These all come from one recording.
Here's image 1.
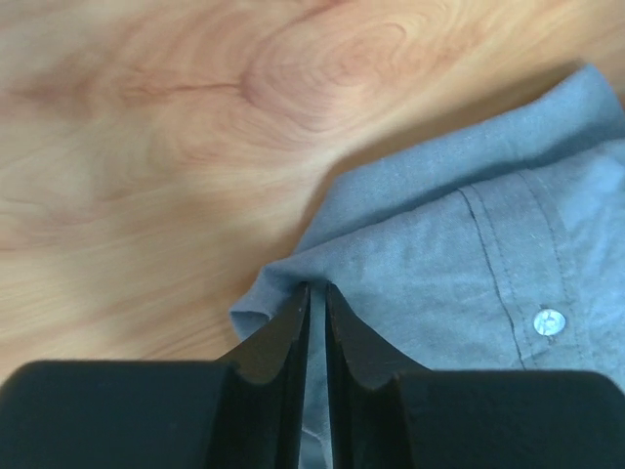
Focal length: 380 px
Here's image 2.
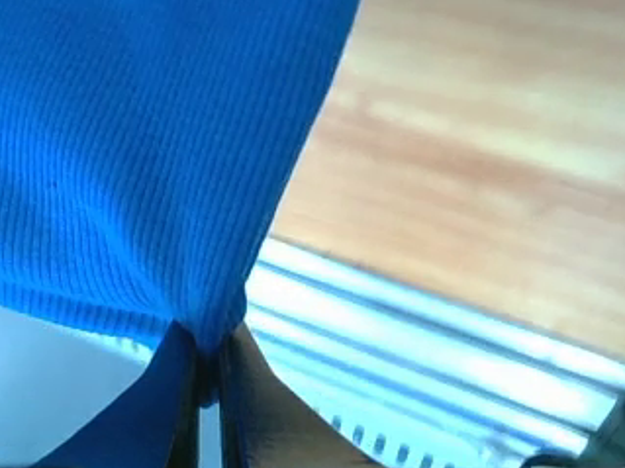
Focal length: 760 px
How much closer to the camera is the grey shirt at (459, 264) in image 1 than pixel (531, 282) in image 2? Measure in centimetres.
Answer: 11 centimeters
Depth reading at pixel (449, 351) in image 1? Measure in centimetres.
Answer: approximately 16 centimeters
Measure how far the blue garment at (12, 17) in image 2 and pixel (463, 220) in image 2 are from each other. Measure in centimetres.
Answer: approximately 15 centimeters
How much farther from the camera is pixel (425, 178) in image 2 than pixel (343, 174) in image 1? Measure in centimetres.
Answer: 10 centimeters
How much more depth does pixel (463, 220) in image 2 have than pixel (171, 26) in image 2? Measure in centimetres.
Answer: approximately 10 centimeters
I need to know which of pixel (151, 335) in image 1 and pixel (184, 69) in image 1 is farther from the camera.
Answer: pixel (151, 335) in image 1
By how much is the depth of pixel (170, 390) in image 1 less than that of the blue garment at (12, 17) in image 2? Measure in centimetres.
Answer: 12 centimeters
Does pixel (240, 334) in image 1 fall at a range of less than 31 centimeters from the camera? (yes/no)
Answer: yes
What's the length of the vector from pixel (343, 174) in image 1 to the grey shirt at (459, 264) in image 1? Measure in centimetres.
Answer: approximately 6 centimeters
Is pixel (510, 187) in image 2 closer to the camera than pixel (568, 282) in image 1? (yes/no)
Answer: no
